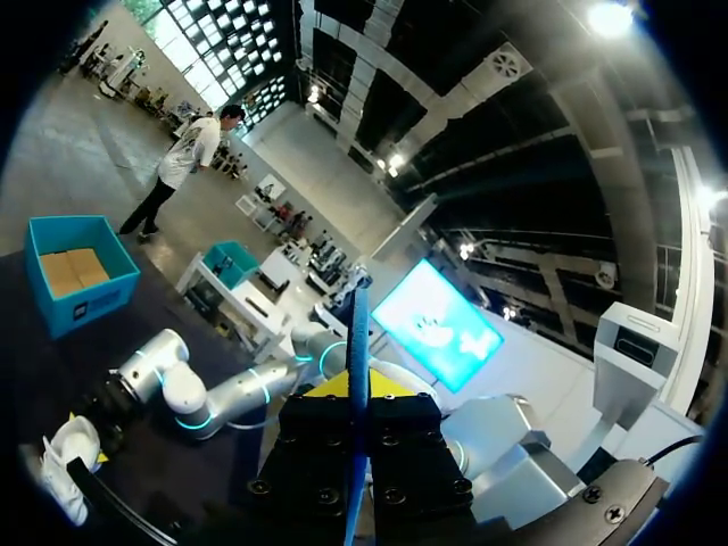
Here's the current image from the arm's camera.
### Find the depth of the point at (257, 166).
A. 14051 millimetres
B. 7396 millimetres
B

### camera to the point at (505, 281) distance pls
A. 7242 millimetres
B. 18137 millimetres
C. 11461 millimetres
A

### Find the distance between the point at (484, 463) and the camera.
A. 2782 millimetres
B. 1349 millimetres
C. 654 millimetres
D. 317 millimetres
D

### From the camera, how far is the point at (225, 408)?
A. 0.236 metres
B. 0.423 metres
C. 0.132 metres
B

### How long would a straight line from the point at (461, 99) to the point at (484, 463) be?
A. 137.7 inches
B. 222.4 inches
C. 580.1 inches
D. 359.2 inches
B

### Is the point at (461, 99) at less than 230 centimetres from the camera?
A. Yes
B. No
B

